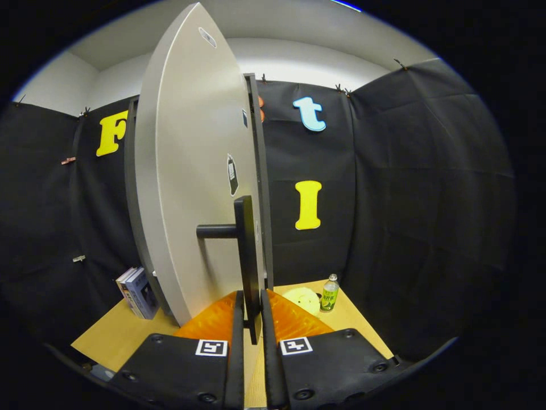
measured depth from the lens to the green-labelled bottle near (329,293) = 0.60 meters
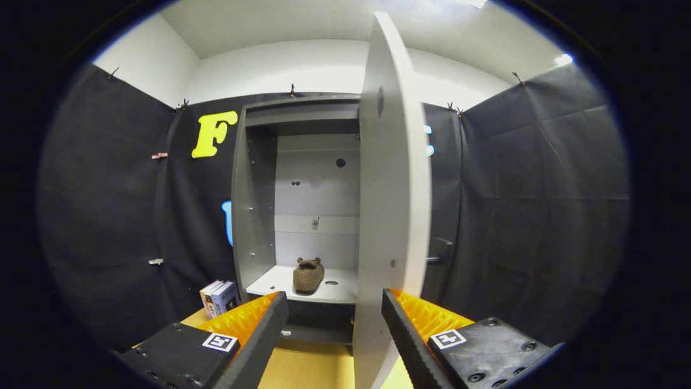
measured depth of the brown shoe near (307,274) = 0.56 meters
